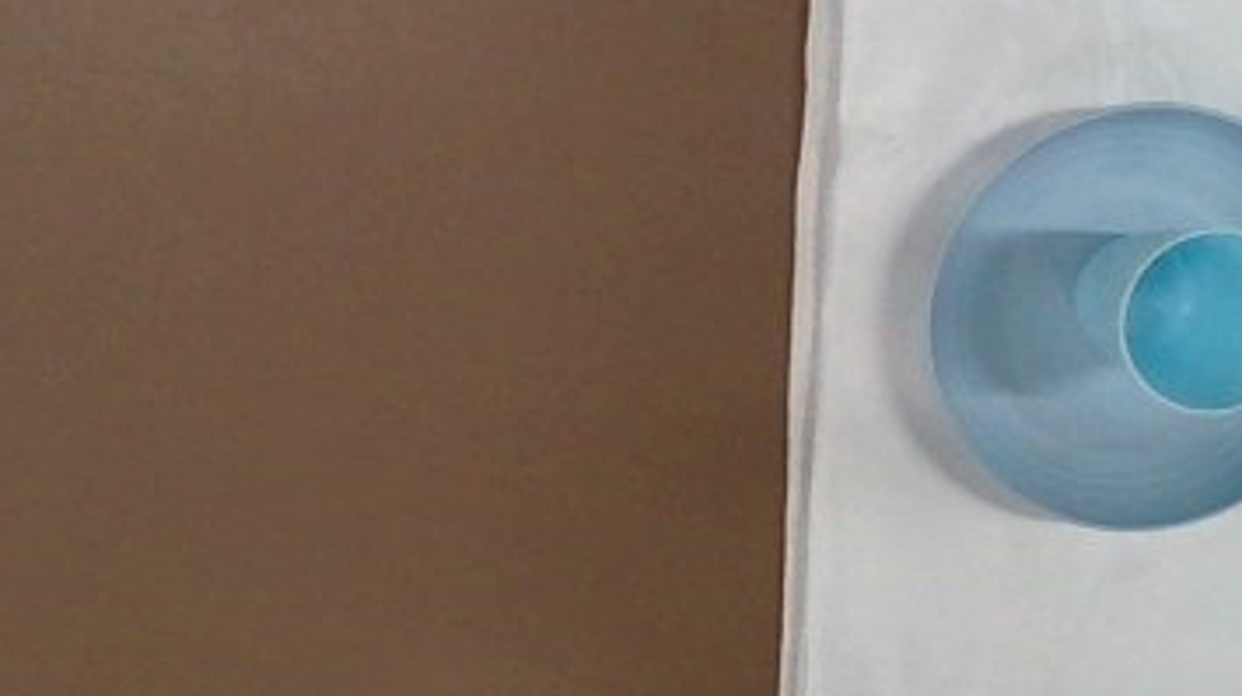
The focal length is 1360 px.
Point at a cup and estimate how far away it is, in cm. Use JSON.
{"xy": [1215, 316], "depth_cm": 60.0}
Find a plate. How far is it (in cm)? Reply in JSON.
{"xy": [1033, 421], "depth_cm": 63.6}
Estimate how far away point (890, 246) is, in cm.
63.7
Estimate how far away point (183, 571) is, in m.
0.677
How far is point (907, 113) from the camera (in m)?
0.627
